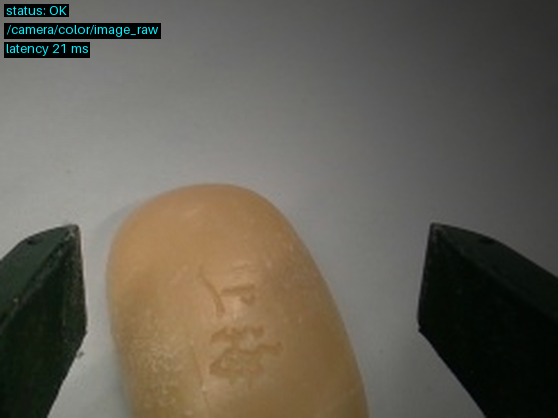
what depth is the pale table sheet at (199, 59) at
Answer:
7.6 inches.
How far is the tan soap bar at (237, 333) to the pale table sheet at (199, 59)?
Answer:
4.8 inches.
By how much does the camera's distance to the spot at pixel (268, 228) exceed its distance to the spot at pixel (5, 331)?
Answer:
3.0 inches.
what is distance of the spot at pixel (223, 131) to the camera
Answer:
7.0 inches.
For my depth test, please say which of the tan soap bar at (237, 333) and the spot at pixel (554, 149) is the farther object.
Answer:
The spot at pixel (554, 149).
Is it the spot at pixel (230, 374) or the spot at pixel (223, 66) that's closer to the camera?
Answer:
The spot at pixel (230, 374).
